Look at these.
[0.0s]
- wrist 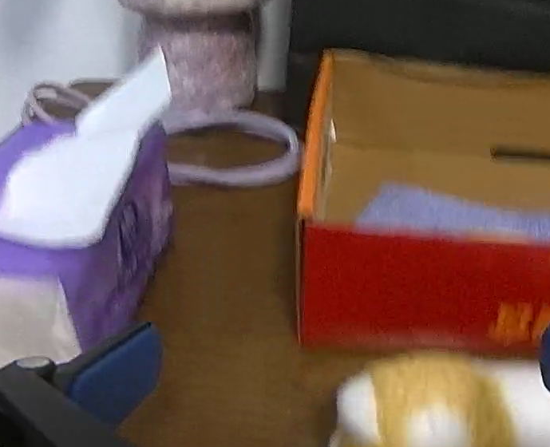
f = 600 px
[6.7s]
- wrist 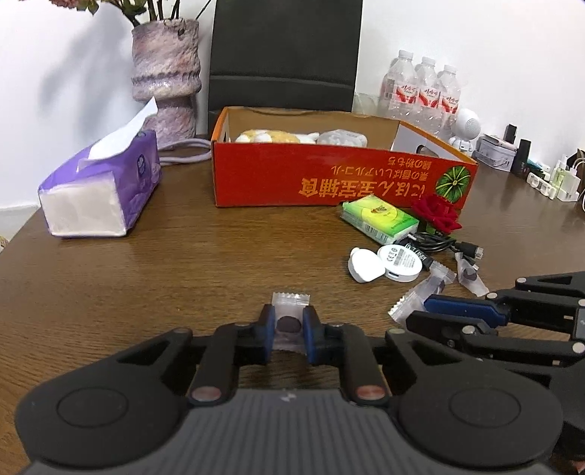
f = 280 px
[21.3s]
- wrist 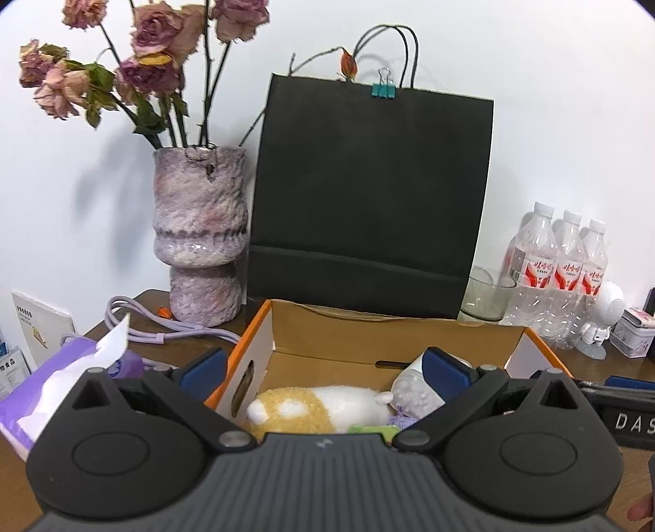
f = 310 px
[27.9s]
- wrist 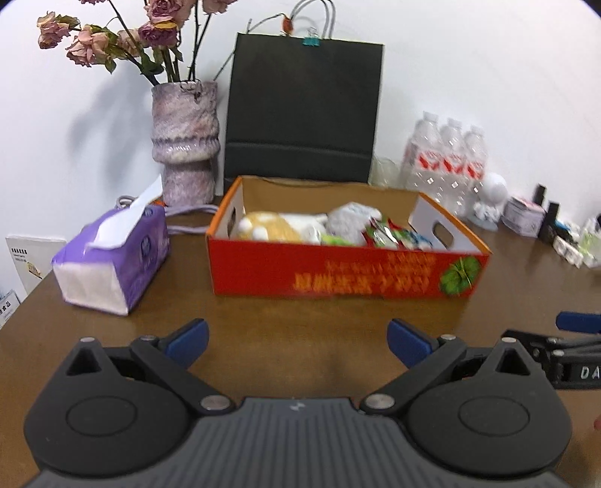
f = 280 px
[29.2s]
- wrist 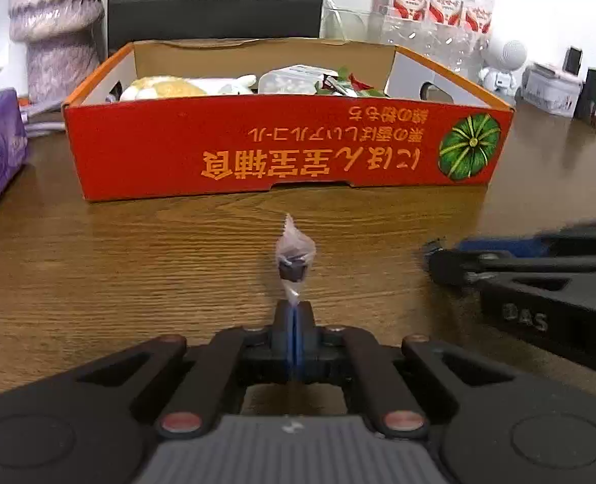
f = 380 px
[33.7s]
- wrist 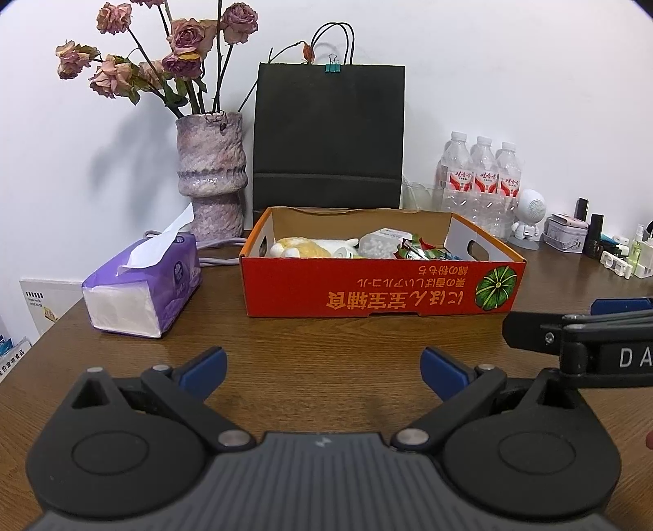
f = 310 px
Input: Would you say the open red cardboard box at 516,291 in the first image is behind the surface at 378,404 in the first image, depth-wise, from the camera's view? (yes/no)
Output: yes
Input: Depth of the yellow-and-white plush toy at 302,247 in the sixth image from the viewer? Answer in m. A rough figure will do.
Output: 0.32
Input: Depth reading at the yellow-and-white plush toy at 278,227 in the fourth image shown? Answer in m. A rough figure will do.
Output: 0.29
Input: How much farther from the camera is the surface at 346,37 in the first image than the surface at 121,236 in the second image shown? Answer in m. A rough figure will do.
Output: 0.19
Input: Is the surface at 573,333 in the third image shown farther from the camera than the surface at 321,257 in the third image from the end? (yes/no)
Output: yes
